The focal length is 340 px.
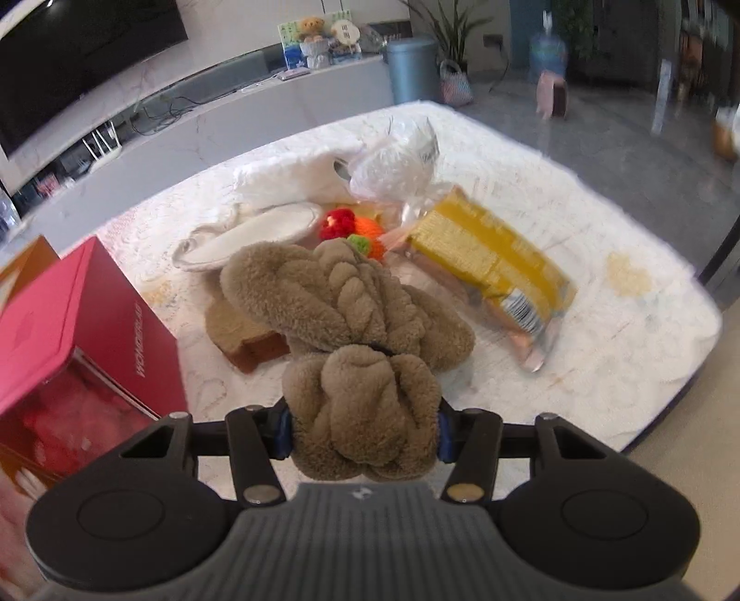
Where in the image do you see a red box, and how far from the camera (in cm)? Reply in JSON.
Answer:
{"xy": [79, 324], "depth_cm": 12.6}

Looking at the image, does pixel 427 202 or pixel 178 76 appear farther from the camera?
pixel 178 76

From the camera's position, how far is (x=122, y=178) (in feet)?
4.230

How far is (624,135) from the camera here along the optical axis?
124.5 centimetres

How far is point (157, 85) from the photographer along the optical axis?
4.034ft

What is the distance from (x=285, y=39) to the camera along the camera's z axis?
1322 millimetres

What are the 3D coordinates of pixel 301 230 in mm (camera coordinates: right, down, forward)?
(-49, -61, 256)

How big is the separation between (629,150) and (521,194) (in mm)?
1507

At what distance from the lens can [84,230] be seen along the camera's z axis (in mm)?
1340

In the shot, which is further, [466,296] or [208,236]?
[208,236]

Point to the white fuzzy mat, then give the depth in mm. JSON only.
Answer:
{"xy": [578, 222], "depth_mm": 278}

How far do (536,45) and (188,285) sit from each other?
2514 millimetres

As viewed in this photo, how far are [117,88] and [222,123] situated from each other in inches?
26.45

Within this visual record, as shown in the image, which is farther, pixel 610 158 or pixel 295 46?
pixel 295 46

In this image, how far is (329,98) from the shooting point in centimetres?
145.1

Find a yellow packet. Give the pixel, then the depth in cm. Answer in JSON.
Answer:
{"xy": [490, 259], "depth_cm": 20.1}

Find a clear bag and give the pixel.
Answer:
(398, 167)

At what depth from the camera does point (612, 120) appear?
4.497 ft

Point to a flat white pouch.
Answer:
(250, 238)

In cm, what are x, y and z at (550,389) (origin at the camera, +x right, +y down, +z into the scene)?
(11.4, 4.9, 18.8)

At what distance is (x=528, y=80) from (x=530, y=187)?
231.3cm

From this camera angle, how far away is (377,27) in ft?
4.660
